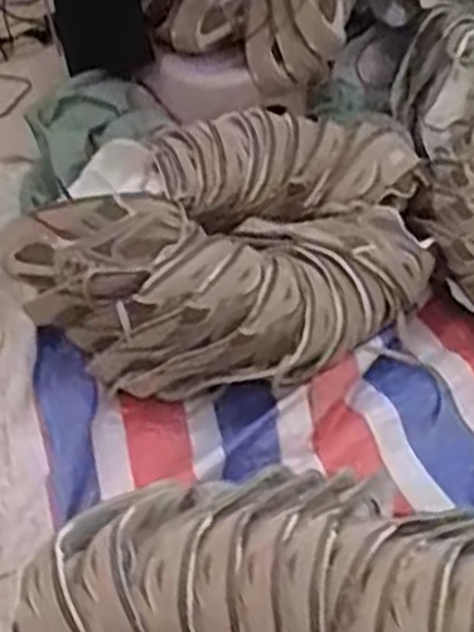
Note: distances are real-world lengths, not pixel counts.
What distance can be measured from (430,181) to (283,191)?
0.666 ft

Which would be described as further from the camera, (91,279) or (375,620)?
(91,279)

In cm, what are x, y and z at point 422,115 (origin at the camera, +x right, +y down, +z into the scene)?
(28.9, -31.0, 135.2)

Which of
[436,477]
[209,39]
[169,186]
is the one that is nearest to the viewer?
[436,477]

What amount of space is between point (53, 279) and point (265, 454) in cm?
33.0

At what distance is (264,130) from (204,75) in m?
0.194

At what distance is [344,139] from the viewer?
1148 millimetres

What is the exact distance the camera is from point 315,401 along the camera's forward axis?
104.9cm

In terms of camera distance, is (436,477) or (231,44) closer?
(436,477)

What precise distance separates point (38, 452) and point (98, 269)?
0.753 feet

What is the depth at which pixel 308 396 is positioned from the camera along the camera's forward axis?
104.5 centimetres

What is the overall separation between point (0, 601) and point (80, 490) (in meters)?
0.170

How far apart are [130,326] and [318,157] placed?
0.345m

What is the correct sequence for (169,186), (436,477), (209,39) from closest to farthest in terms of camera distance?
(436,477) → (169,186) → (209,39)

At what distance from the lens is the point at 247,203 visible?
112.6 cm

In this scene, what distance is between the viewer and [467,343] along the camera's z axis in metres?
1.122

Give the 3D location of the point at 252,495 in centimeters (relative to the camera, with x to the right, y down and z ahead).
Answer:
(1.5, 17.4, 82.8)

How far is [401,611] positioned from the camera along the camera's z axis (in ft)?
2.448

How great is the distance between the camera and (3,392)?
109.9 centimetres

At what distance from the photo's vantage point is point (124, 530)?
80.0cm

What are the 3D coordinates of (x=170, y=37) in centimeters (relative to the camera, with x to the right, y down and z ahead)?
(-9.4, -39.7, 125.2)

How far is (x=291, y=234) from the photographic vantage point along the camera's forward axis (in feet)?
3.644

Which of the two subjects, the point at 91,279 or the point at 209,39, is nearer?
the point at 91,279
